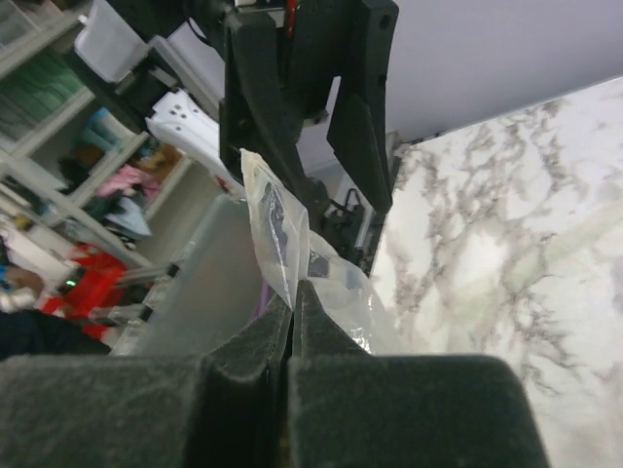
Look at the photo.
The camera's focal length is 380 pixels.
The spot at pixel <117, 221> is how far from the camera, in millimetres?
~2048 mm
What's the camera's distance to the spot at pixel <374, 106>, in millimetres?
~228 mm
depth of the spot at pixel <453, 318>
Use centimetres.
~40.9 cm
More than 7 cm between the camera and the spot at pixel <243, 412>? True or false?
False
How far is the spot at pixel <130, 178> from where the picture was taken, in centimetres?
~214.4 cm
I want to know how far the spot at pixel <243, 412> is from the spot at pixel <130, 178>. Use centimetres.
~235.6 cm
